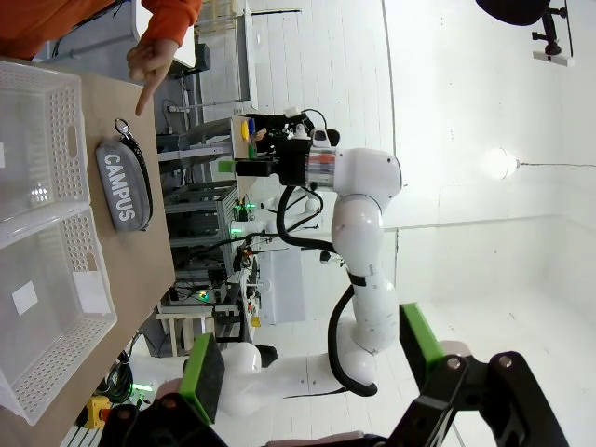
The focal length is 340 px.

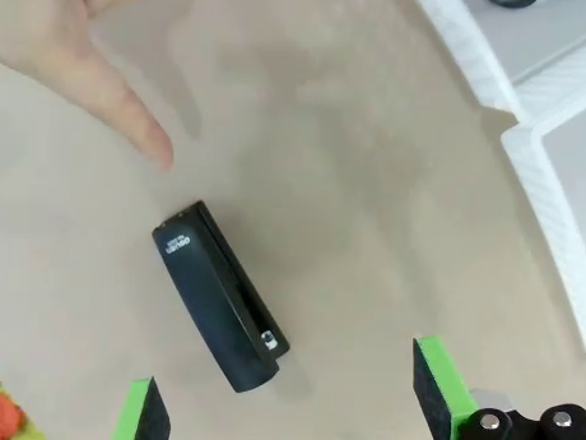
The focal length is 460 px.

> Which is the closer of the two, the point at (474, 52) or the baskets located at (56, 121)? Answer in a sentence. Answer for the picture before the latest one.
That would be the baskets located at (56, 121).
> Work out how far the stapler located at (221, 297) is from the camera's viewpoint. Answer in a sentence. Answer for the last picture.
Its depth is about 0.25 metres.
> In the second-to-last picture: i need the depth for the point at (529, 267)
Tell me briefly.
4.00 metres.
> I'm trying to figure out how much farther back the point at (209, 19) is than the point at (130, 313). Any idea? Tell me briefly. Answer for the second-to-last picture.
By about 2.30 metres.
